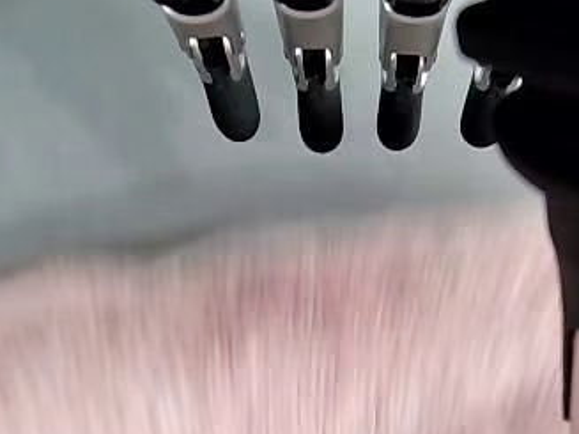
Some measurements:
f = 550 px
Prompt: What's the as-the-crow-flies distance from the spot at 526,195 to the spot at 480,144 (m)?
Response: ~0.032 metres.

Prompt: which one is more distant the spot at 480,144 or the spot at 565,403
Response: The spot at 480,144.

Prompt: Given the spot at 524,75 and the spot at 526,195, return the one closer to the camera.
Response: The spot at 524,75.

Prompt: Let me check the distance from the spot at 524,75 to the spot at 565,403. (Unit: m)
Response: ~0.059 metres.

